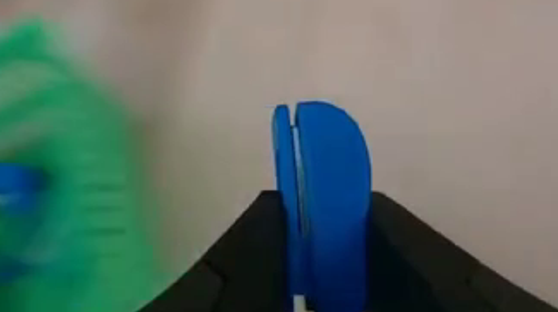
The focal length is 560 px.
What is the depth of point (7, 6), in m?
0.258
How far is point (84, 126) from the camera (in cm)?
16.2
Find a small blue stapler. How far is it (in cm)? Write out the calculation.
Position in the image: (318, 210)
Edges: (286, 217), (370, 211)
Size in the image = sqrt((370 - 286)**2 + (217 - 211)**2) = 84 px
Physical size ~ 1.4 cm
Distance from the camera = focal length * physical size / size in the image = 560 * 1.4 / 84 = 9.3 cm
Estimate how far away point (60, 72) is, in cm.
17.0
